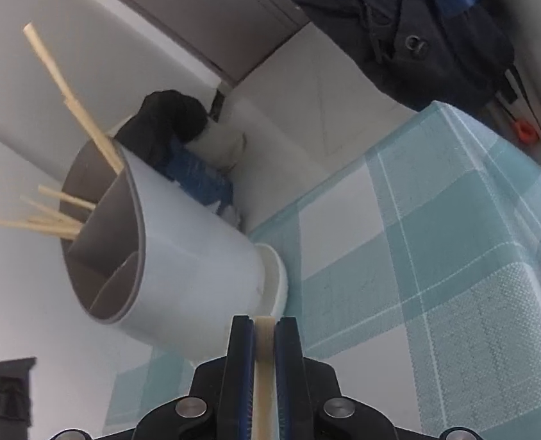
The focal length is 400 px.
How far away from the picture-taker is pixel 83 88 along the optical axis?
5.365 feet

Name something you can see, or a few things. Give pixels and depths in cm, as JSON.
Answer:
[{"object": "holder", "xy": [159, 269], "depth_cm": 22.5}]

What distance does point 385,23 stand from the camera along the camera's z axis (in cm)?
33.7

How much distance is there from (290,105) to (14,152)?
3.738ft

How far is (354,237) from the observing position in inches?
10.46

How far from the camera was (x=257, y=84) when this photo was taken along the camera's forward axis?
221.3 centimetres

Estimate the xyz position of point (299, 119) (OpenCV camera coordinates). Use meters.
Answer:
(0.112, -0.394, 1.518)

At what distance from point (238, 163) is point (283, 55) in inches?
34.58

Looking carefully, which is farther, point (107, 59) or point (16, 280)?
point (107, 59)

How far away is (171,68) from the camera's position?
89.39 inches

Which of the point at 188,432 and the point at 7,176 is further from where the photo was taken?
the point at 7,176

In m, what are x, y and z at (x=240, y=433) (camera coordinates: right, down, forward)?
(-0.006, 0.043, 0.071)

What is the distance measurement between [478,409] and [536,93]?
0.442m

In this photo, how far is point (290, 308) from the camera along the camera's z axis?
0.276 meters

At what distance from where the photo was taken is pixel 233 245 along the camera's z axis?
0.270m

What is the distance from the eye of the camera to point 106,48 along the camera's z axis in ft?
6.226

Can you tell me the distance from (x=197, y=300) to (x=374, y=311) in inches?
4.24

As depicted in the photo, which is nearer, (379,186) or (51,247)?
(379,186)
